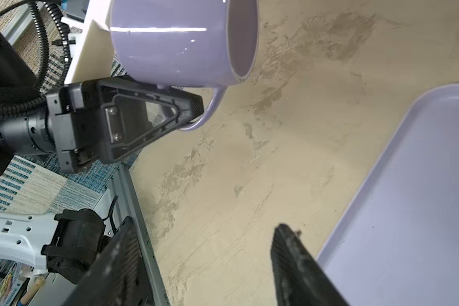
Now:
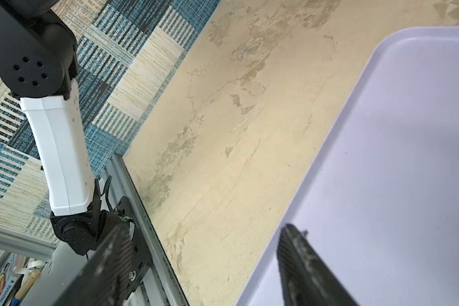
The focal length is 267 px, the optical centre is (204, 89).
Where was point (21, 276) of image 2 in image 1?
[26, 280]
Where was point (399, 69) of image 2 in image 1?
[442, 133]
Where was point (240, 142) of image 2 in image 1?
[251, 182]
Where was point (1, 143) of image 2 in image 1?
hidden
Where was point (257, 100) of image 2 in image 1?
[272, 135]
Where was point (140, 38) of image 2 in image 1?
hidden
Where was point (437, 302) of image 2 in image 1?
out of view
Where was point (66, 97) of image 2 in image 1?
moved
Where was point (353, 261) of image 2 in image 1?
out of view
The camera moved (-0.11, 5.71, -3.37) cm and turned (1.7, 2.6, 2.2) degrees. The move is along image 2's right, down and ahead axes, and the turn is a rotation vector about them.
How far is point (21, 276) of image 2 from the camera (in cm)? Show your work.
Match in image 1: (26, 280)
Lens distortion: small, but non-square pixels can throw off triangulation
Estimated depth: about 75.2 cm
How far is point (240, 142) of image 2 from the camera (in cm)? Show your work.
Match in image 1: (251, 182)
Lens distortion: small, but non-square pixels can throw off triangulation
Estimated depth: about 41.7 cm
